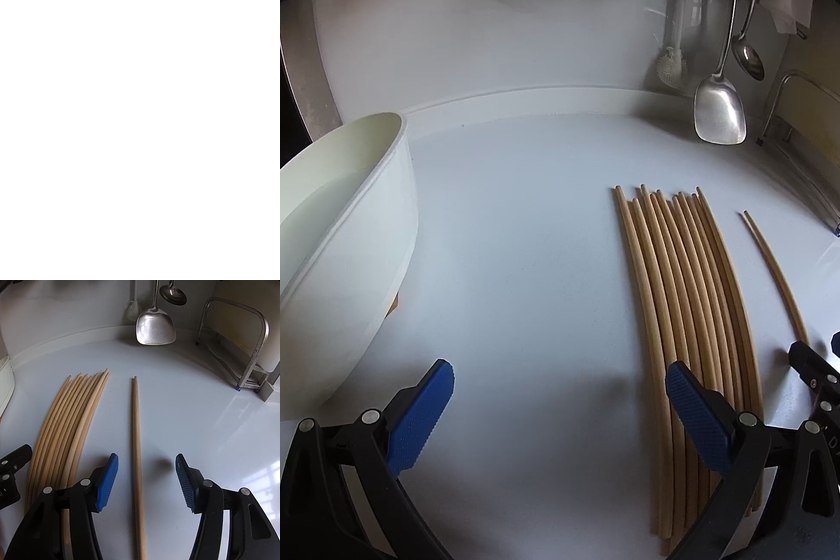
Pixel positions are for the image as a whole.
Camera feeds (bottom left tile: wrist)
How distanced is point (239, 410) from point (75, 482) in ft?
0.81

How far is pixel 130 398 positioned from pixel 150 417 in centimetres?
4.1

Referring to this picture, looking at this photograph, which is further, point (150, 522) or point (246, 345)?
point (246, 345)

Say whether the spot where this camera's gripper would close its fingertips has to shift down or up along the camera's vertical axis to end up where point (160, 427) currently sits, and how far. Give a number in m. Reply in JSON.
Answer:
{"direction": "up", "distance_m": 0.035}

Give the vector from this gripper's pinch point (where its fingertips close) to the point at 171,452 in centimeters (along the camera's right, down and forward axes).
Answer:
(2.5, -0.9, 0.4)

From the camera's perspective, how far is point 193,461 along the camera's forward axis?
12.4cm

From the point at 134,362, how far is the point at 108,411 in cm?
12.7

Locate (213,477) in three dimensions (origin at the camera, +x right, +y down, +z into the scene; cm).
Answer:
(7.5, 5.9, 11.2)

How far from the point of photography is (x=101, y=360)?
0.24 meters

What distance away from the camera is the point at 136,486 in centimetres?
10.9

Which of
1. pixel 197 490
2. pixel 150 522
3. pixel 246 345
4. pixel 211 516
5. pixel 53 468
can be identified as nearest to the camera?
pixel 211 516

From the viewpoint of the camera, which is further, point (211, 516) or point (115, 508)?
point (115, 508)

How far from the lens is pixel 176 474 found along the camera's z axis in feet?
0.38

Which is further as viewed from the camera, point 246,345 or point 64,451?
point 246,345

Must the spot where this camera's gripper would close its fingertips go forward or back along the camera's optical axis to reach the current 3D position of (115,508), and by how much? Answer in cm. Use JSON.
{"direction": "back", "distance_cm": 3.0}

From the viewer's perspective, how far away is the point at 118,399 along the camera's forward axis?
17.5 cm

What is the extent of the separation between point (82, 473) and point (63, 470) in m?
0.02

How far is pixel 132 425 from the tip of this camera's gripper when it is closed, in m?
0.05

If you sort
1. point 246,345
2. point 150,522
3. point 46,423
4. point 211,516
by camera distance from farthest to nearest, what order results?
point 246,345 → point 46,423 → point 150,522 → point 211,516

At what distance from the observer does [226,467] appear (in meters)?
0.12

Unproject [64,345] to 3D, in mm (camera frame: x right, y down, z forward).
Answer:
(-230, -227, 306)

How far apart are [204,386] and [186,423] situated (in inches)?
3.61

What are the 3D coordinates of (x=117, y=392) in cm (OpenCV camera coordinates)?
(-3.2, -3.9, 18.4)

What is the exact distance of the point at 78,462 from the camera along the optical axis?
120mm

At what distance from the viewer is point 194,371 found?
22.6cm

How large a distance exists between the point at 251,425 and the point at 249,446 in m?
0.04

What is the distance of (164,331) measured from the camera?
0.831ft
